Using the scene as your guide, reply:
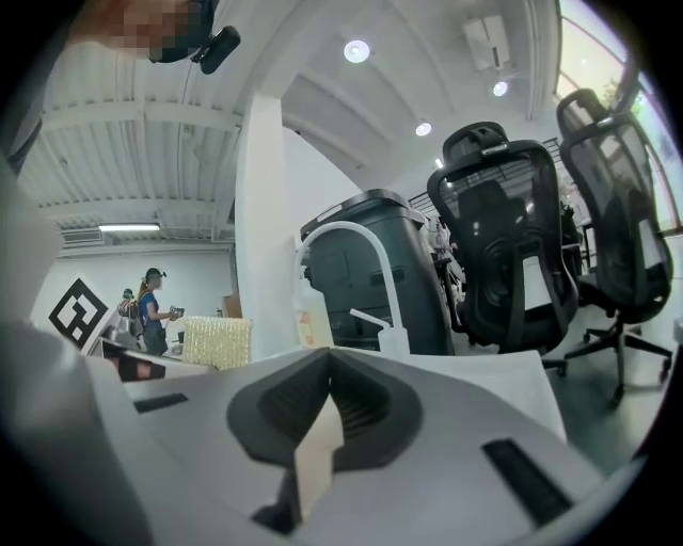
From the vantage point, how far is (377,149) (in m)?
4.537

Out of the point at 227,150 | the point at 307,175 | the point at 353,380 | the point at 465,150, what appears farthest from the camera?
the point at 307,175

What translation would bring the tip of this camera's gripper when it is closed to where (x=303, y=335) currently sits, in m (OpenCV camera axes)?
(-0.084, 0.139, 0.358)

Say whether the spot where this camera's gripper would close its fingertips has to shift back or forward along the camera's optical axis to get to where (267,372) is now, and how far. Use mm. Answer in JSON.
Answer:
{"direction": "back", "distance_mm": 39}

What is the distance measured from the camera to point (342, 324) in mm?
662

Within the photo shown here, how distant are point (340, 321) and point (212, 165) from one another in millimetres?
2376

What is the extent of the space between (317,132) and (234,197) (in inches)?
132.92

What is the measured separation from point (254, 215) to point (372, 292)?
0.591 meters

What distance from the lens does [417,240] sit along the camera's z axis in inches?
22.46

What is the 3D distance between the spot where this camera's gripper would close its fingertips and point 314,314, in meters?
0.352

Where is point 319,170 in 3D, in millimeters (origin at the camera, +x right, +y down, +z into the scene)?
(-233, -1704, 2431)

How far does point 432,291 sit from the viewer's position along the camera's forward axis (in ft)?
1.758

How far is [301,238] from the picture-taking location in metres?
0.768

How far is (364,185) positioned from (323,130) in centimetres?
239.2

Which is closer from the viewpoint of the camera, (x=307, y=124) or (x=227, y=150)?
(x=227, y=150)

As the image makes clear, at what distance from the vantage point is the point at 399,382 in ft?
0.202

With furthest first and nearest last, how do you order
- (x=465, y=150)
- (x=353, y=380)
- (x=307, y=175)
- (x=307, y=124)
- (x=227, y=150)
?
(x=307, y=124) > (x=307, y=175) > (x=227, y=150) > (x=465, y=150) > (x=353, y=380)

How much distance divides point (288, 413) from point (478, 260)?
67.9cm

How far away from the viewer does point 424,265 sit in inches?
21.64

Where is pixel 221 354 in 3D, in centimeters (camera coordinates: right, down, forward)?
(-13.4, 9.9, 15.8)

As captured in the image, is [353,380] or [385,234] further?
[385,234]

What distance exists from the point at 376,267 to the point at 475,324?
41.9 cm

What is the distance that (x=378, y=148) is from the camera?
448.6 centimetres

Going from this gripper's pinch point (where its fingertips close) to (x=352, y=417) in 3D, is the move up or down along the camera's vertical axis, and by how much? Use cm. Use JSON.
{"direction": "down", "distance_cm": 3.6}

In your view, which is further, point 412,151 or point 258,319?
point 412,151

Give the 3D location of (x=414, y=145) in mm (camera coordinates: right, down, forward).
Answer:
(2592, -4051, 4064)

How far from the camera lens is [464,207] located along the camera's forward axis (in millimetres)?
448
